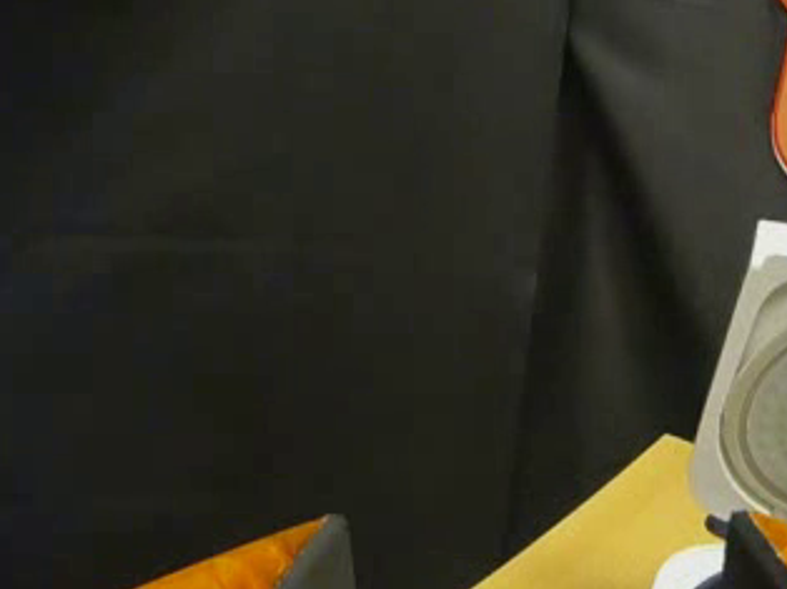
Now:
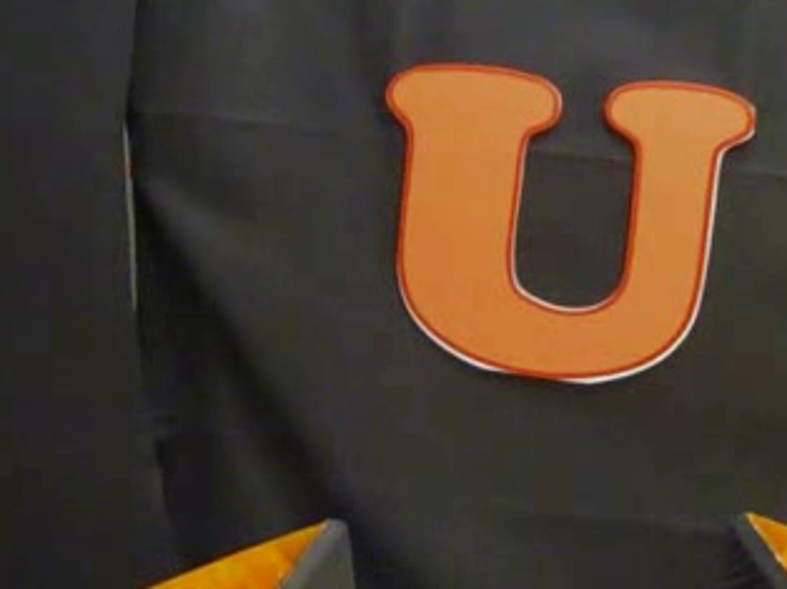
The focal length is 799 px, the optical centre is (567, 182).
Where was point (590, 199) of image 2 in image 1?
out of view
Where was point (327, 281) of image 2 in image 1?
[715, 128]
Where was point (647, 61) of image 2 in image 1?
out of view
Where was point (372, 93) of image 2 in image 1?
out of view
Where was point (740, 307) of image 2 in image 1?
out of view
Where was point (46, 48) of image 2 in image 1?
out of view
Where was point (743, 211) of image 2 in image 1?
out of view
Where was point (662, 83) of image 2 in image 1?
out of view
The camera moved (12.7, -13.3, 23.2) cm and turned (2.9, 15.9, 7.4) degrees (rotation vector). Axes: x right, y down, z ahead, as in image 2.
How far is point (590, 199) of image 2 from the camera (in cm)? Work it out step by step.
Same point in image 1: out of view, so can't triangulate
Depth ≈ 68.0 cm
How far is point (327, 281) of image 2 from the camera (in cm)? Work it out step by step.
Same point in image 1: (715, 128)
Lens distortion: too large to triangulate
Depth ≈ 70.5 cm
